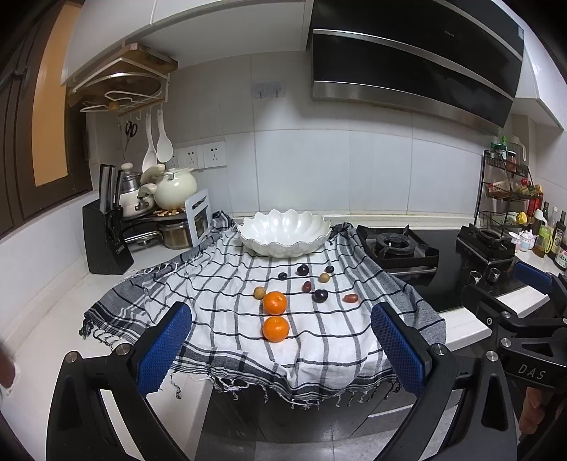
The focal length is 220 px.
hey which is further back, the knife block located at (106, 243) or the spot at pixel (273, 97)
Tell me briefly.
The spot at pixel (273, 97) is deeper.
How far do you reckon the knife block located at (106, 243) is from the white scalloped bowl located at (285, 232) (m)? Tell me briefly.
Straight line: 0.585 m.
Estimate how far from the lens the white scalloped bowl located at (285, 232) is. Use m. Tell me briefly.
The camera is 0.746 m from the white scalloped bowl located at (285, 232).
